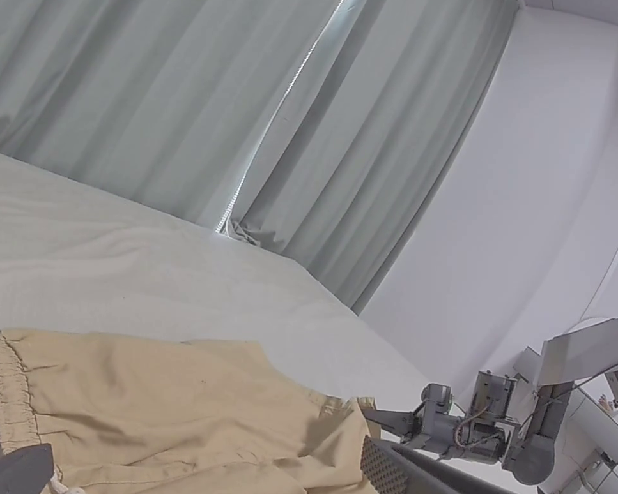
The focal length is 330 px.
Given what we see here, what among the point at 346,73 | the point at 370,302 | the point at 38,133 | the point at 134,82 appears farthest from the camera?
the point at 370,302

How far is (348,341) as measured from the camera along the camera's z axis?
1.017 m

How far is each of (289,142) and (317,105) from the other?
20.6 centimetres

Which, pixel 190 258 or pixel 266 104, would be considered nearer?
pixel 190 258

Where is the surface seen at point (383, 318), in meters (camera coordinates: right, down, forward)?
(0.522, 0.481, 2.317)

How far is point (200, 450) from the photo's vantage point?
0.881 ft

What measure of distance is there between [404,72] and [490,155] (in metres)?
0.934

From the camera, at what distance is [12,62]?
63.6 centimetres

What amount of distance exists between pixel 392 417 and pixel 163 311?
394 millimetres

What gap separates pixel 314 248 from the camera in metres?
1.891

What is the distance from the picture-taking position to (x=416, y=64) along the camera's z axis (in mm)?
1683

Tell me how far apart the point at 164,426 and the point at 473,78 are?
8.195 ft

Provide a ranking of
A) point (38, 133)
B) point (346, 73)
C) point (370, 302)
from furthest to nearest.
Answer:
1. point (370, 302)
2. point (346, 73)
3. point (38, 133)

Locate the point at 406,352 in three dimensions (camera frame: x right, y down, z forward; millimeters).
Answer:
(675, 685, 2217)

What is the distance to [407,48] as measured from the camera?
159.3cm

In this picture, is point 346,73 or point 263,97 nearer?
point 263,97

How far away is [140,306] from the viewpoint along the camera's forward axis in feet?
1.551

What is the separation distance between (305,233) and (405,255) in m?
0.859

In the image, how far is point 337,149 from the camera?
1.611 m

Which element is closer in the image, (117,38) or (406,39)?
(117,38)

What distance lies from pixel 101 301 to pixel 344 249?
5.457 feet

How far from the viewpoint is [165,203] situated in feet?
3.969

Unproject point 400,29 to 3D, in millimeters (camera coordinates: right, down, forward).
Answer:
(495, -1040, 1509)
